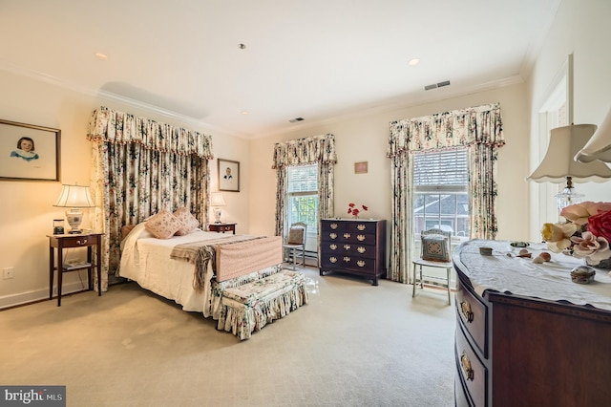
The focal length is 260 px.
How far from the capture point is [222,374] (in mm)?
1908

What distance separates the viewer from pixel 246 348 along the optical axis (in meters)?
2.25

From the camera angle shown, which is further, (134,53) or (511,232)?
(511,232)

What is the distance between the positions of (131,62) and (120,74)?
0.43 meters

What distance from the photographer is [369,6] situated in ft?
6.99

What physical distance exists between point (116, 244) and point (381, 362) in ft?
13.2

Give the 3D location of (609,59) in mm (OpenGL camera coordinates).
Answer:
(1647, 778, -1386)

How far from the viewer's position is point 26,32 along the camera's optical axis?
2463 mm

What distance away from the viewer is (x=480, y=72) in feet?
10.4

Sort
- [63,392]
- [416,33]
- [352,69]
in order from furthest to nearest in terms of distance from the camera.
[352,69]
[416,33]
[63,392]

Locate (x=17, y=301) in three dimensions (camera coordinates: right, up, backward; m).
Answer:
(-3.50, -1.19, -3.11)

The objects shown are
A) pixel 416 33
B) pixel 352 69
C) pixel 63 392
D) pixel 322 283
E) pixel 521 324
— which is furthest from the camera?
pixel 322 283

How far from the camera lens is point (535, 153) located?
2.91m

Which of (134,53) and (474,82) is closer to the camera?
(134,53)

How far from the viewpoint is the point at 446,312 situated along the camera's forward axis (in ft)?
9.67

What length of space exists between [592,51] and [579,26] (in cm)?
30

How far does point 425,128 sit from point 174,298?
13.5 feet

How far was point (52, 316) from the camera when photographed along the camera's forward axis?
2820mm

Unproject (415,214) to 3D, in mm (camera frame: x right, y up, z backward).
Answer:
(1769, -176, -4105)

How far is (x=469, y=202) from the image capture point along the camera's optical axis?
11.7 feet

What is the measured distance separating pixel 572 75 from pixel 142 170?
5.13m

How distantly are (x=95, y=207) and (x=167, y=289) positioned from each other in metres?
1.68

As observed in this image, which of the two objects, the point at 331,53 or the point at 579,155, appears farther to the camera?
the point at 331,53
